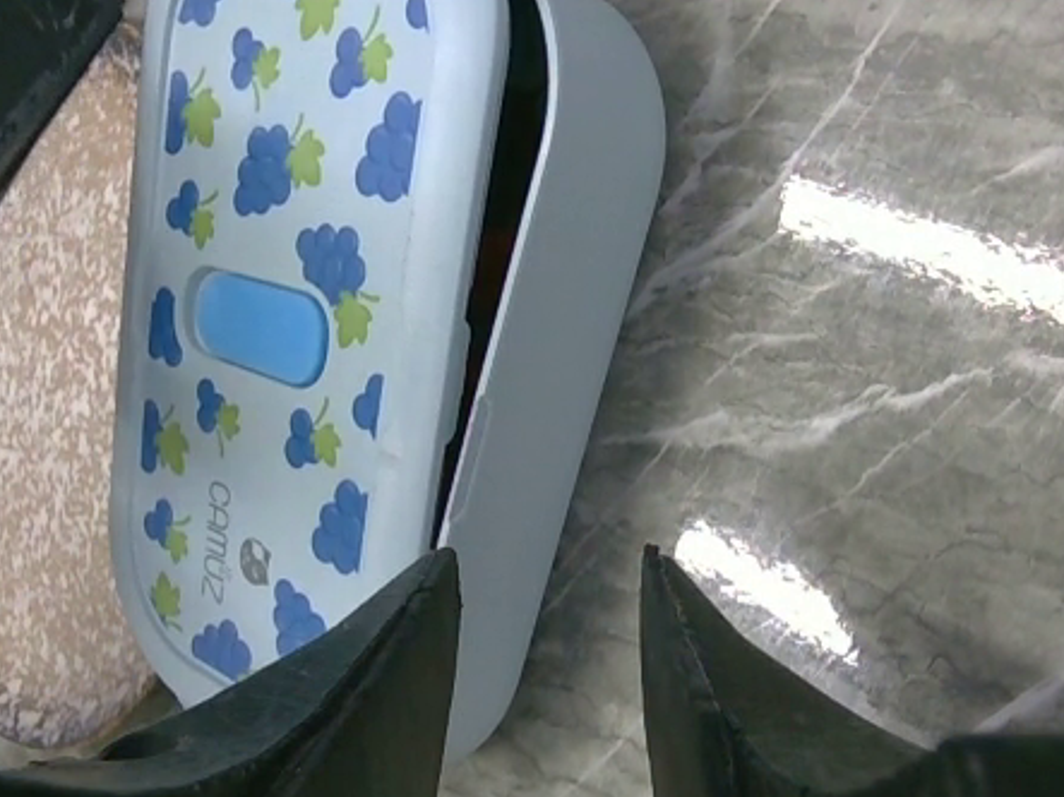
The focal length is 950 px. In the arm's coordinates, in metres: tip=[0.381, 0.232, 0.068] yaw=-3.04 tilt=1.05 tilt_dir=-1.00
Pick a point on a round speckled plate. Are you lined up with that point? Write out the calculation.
Round speckled plate: pixel (1, 390)
Spot straight below the gripper: (722, 551)
Error right in the image ≈ -0.327 m
Error up in the image ≈ 0.047 m
Image right, in the arm's axes = (cos(yaw), sin(yaw)) = (cos(-3.04), sin(-3.04)) = (-0.995, -0.101)
Image up, in the arm's axes = (-sin(yaw), cos(yaw)) = (0.101, -0.995)
Move = error right · image right + error up · image up = -0.327 · (-0.995, -0.101) + 0.047 · (0.101, -0.995) = (0.330, -0.014) m
Goal = tip + move = (0.381, 0.232) + (0.330, -0.014) = (0.711, 0.218) m
Distance to move = √(0.330² + (-0.014)²) = 0.330 m
Lined up (within 0.02 m)? 0.330 ≥ 0.02, so no
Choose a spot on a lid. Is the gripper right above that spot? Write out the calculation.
Lid: pixel (327, 30)
Spot straight below the gripper: (722, 551)
Error right in the image ≈ -0.051 m
Error up in the image ≈ 0.100 m
Image right, in the arm's axes = (cos(yaw), sin(yaw)) = (cos(-3.04), sin(-3.04)) = (-0.995, -0.101)
Image up, in the arm's axes = (-sin(yaw), cos(yaw)) = (0.101, -0.995)
Move = error right · image right + error up · image up = -0.051 · (-0.995, -0.101) + 0.100 · (0.101, -0.995) = (0.061, -0.094) m
Goal = tip + move = (0.381, 0.232) + (0.061, -0.094) = (0.442, 0.138) m
Distance to move = √(0.061² + (-0.094)²) = 0.112 m
Lined up (within 0.02 m)? 0.112 ≥ 0.02, so no
